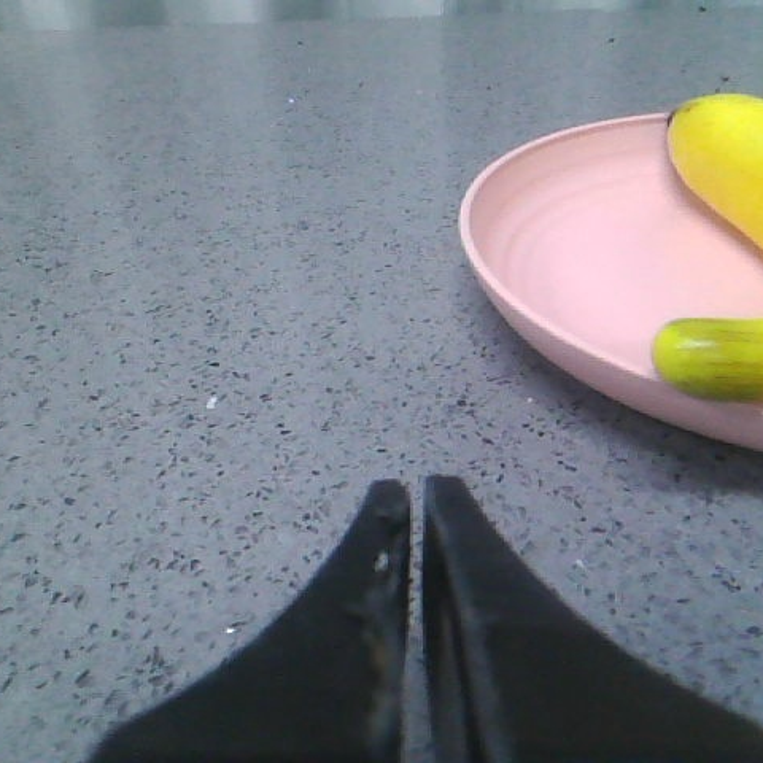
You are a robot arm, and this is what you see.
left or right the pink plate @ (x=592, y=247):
right
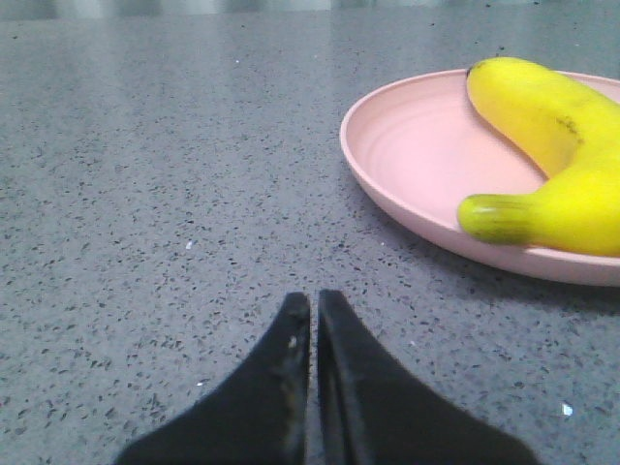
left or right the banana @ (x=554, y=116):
right
